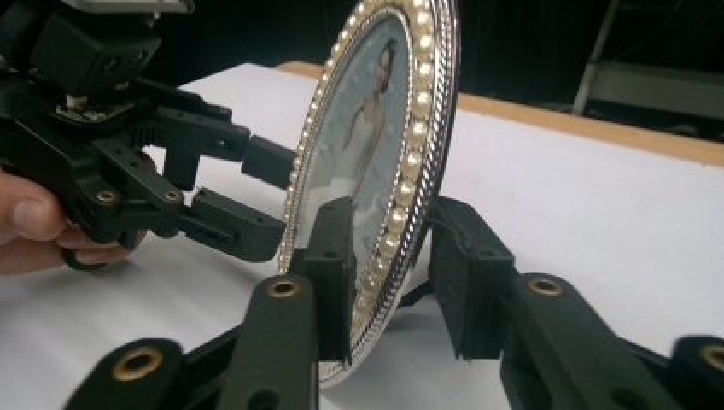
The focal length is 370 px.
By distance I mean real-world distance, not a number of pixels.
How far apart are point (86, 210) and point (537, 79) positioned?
1.67 metres

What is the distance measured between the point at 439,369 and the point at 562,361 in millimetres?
152

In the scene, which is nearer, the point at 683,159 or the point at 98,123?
the point at 98,123

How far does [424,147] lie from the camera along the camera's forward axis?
9.0 cm

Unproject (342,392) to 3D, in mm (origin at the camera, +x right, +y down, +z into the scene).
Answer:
(-9, 92, 181)

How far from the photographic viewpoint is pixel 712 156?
14.20 inches

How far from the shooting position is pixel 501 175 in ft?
1.07

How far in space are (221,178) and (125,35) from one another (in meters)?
0.18

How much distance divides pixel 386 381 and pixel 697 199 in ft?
0.96

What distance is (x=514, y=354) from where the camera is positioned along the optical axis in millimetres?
70

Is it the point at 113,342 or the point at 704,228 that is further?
the point at 704,228

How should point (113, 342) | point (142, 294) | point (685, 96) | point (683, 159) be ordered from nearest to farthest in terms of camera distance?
point (113, 342) < point (142, 294) < point (683, 159) < point (685, 96)

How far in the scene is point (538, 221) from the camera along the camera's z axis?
0.28m

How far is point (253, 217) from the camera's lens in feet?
0.53

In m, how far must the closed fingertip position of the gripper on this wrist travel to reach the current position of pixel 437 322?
0.12

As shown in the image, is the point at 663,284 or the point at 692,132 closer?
the point at 663,284

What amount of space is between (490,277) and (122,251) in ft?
0.71

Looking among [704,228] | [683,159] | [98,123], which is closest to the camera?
[98,123]

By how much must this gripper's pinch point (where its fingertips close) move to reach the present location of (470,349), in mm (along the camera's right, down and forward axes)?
(14, 24, -34)

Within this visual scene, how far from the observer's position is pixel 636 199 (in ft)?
0.97

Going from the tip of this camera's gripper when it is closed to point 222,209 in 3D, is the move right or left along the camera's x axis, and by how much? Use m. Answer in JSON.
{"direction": "left", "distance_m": 0.068}

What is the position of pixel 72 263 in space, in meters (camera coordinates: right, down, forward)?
(-0.169, 0.035, 0.215)

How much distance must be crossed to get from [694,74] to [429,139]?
1796 millimetres

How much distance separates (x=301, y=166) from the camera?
197mm

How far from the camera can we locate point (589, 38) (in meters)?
1.37

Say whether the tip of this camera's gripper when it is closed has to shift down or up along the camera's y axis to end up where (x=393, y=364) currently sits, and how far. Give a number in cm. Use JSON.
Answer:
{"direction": "down", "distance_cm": 7.6}

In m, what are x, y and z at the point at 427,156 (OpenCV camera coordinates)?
(0.016, -0.012, 0.090)
